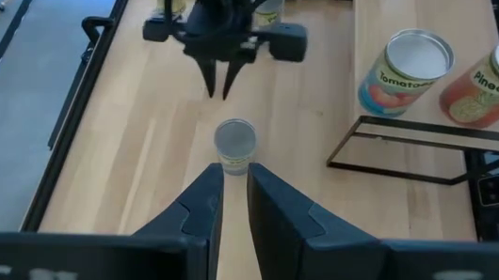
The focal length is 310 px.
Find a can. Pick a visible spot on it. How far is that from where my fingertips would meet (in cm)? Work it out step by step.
Where the fingertips would meet: pixel (233, 177), depth ~ 11.0 cm
Can: pixel (414, 60), depth ~ 33.5 cm
Ahead = object depth - fingertip depth = 33.5 - 11.0 = 22.5 cm
Right of the fingertips ~ 22.3 cm
Down from the fingertips ~ -9.0 cm
Total distance = sqrt(ahead**2 + right**2 + down**2) = sqrt(22.5**2 + 22.3**2 + (-9.0)**2) = 32.9 cm
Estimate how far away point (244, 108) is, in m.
0.603
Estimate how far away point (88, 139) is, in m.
0.609
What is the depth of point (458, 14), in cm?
46.6
